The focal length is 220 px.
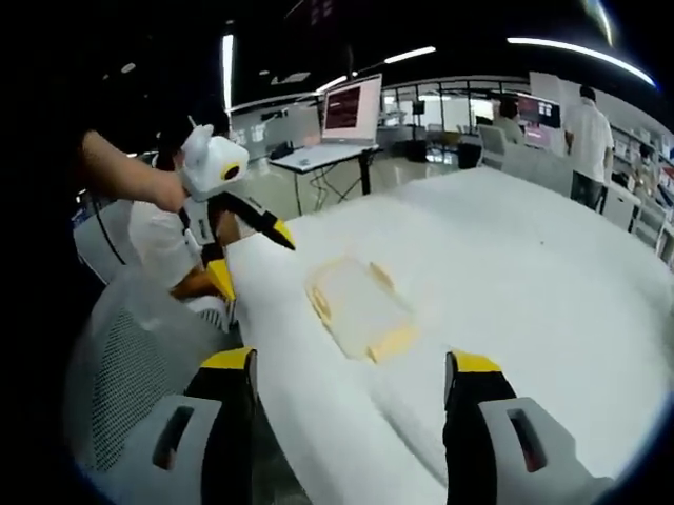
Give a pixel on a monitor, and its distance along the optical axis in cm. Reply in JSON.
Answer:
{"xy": [353, 108], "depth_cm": 64.5}

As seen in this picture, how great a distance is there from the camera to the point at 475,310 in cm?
26.7

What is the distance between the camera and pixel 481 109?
340.8cm

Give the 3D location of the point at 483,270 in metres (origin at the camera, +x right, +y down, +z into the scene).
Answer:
(0.237, 0.026, 0.330)

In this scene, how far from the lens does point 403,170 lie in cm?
374.4

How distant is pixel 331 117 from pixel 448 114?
4.672 meters

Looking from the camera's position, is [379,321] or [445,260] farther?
[445,260]

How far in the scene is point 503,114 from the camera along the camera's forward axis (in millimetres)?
1690

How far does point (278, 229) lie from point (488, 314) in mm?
318

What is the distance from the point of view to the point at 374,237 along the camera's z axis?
18.32 inches

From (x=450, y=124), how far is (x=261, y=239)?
5.079 metres

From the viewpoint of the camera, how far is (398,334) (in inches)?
10.28

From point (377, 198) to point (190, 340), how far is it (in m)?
0.604

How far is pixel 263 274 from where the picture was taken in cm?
40.4

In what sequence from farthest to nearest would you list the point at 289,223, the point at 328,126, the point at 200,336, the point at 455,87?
the point at 455,87 → the point at 328,126 → the point at 289,223 → the point at 200,336

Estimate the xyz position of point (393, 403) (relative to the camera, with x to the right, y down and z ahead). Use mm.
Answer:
(49, 150, 187)

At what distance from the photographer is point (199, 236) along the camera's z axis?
21.7 cm

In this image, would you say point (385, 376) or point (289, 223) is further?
point (289, 223)
